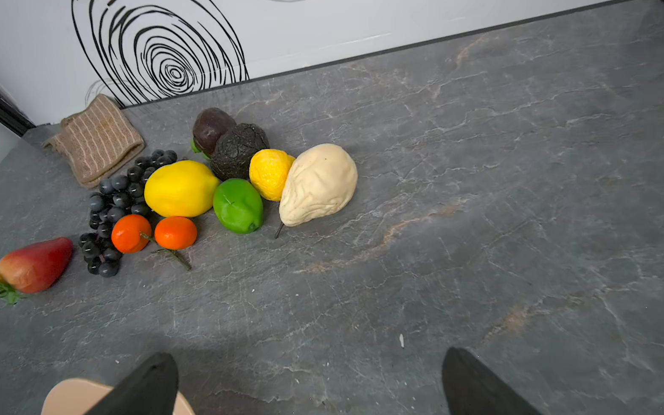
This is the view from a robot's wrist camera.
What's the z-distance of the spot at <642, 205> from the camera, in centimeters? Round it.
26cm
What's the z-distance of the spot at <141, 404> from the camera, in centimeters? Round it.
7cm
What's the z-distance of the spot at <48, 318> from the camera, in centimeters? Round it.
31cm
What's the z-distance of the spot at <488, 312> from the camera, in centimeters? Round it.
24cm
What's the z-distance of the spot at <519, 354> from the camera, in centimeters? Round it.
22cm
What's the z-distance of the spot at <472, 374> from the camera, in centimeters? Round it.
8cm
